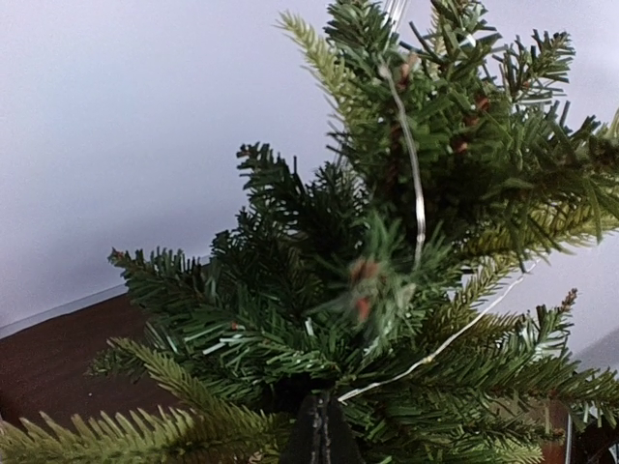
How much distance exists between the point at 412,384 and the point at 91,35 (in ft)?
1.40

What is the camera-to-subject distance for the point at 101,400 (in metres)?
0.28

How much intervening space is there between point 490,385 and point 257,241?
0.12 m

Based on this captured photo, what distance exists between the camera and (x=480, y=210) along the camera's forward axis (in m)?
0.10

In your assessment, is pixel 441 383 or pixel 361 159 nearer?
pixel 361 159

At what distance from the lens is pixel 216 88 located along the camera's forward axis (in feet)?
1.38

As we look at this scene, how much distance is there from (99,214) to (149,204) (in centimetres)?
8.0

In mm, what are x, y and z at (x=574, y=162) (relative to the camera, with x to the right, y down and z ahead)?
(81, -25, 79)

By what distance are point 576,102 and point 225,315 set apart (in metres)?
0.68

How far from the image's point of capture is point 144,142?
38.0 cm

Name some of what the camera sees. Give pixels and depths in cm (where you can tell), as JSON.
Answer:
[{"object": "wire", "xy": [418, 193]}, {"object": "branches", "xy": [271, 329], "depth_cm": 11.9}]

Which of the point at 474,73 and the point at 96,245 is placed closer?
the point at 474,73

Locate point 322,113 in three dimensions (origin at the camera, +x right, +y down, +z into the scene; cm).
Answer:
(1.0, -26.0, 62.7)

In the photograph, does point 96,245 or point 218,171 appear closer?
point 96,245

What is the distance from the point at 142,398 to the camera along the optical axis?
306 mm

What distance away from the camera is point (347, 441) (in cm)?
6.7

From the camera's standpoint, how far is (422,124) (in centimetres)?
9.9

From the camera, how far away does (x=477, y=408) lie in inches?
4.99
